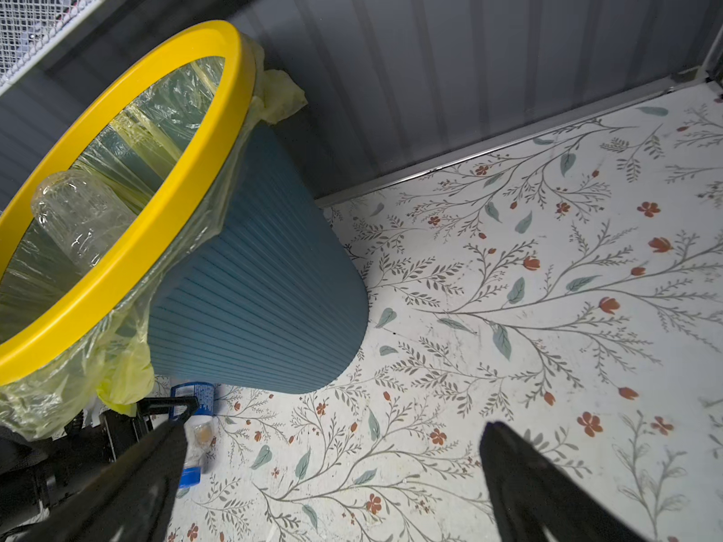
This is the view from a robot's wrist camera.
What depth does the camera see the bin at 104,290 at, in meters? 0.122 m
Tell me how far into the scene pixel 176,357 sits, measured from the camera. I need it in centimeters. 19.2 cm
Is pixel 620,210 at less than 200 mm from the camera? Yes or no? no
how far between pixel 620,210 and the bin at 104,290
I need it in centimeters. 44.7 cm
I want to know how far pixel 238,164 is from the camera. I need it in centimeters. 15.6 cm
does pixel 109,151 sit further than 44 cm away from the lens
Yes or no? no
